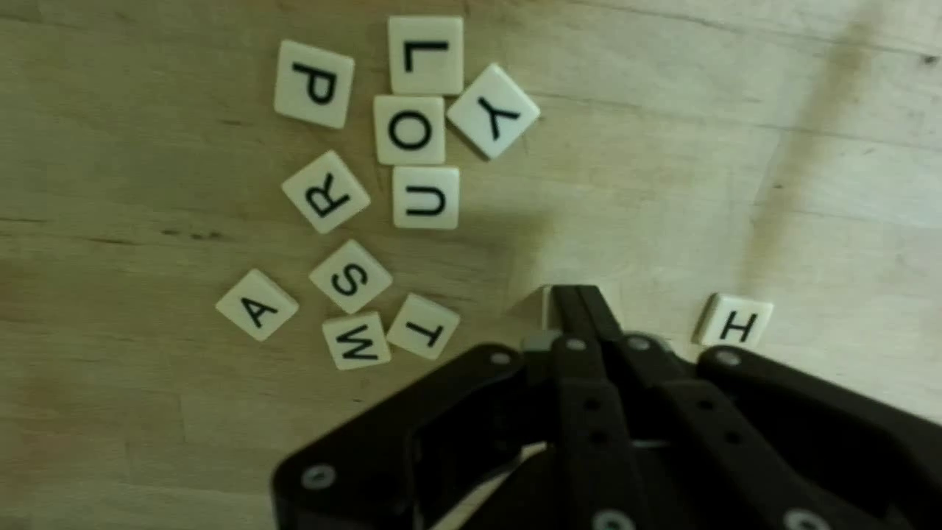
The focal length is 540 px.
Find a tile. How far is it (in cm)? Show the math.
Pixel: (495, 111)
Endpoints: (467, 137), (518, 86)
Span in the image = √((518 − 467)² + (137 − 86)²) = 72 px
Actual span ≈ 1.9 cm
Depth = focal length × actual span ÷ span in the image = 540 × 1.9 ÷ 72 = 14.2 cm
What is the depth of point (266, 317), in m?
0.171
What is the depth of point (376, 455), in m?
0.090
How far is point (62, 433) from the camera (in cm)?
19.6
